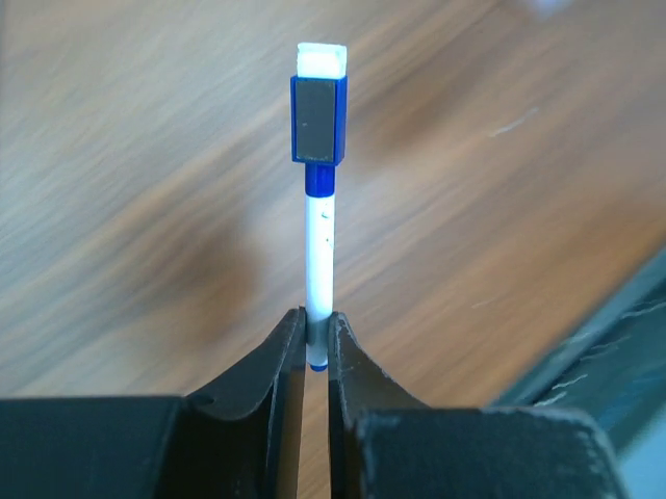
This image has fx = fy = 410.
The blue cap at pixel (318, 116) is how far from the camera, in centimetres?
~10.8 centimetres.
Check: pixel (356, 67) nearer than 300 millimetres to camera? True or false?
True.
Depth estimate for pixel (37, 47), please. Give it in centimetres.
~15.6 centimetres.
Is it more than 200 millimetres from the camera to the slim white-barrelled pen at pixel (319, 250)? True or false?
False.
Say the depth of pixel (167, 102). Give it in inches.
~7.0 inches.
